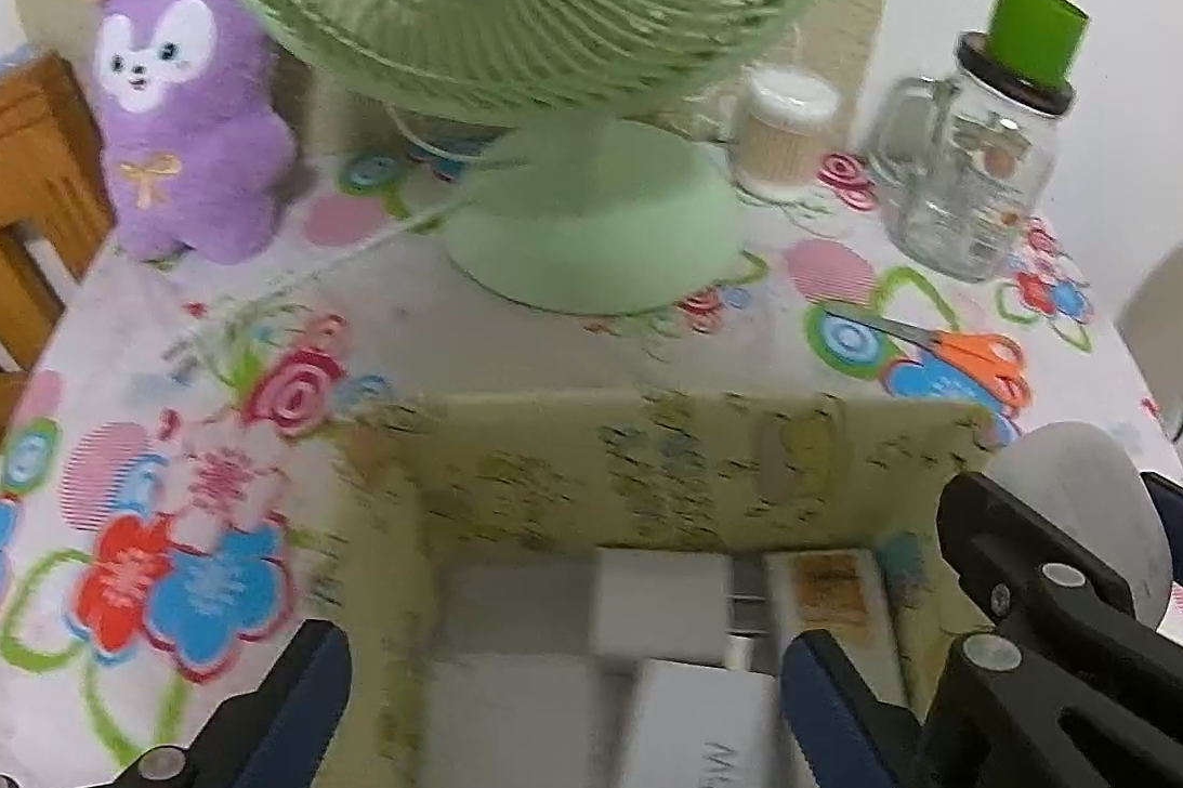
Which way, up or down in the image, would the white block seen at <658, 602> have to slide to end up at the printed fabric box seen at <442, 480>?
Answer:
up
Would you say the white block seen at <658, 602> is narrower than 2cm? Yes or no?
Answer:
no
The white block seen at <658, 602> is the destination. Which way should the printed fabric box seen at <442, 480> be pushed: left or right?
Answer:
right
